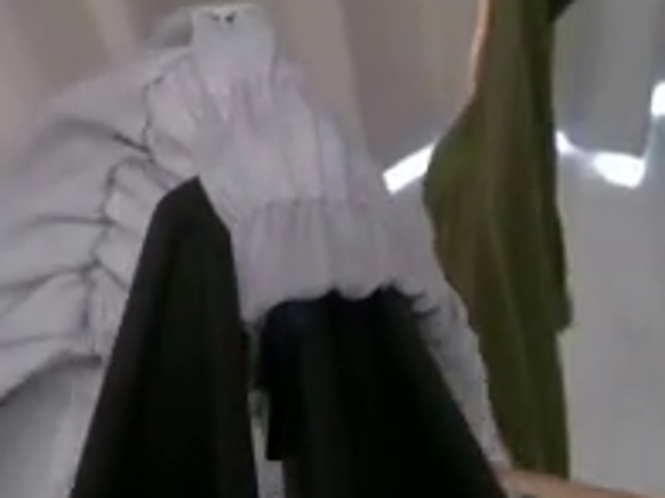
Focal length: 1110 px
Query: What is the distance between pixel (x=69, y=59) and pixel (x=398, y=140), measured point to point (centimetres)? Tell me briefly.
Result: The estimated distance from pixel (x=398, y=140) to pixel (x=69, y=59) is 49.7 centimetres.
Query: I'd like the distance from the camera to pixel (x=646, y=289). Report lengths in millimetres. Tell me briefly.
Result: The distance between the lens and pixel (x=646, y=289) is 1512 millimetres.
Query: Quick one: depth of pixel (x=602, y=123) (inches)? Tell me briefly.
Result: Relative to the camera, pixel (x=602, y=123) sits at a depth of 62.9 inches.
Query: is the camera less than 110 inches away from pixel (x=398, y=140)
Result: yes
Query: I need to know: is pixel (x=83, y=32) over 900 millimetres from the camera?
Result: yes
